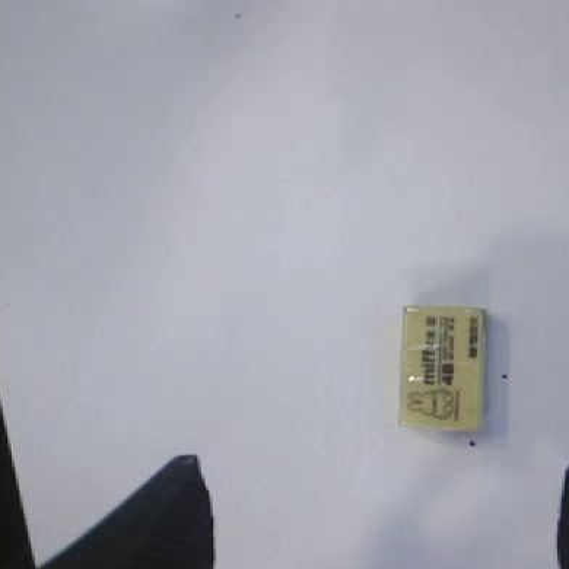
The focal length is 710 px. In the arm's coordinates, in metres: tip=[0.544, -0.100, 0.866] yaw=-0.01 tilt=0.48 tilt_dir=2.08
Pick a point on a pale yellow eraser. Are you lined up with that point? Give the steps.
Pale yellow eraser: at (445, 371)
Spot straight below the gripper: (438, 417)
Gap right in the image ≈ 0.002 m
Gap up in the image ≈ 0.012 m
Image right, in the arm's axes = (cos(yaw), sin(yaw)) = (cos(-0.01), sin(-0.01)) = (1.000, -0.010)
Image up, in the arm's axes = (-sin(yaw), cos(yaw)) = (0.010, 1.000)
Move = gap right × image right + gap up × image up = 0.002 × (1.000, -0.010) + 0.012 × (0.010, 1.000) = (0.002, 0.012) m
New position = tip + move = (0.544, -0.100) + (0.002, 0.012) = (0.546, -0.088) m
Distance to move = √(0.002² + 0.012²) = 0.012 m
Lined up (within 0.02 m)? 0.012 < 0.02, so yes
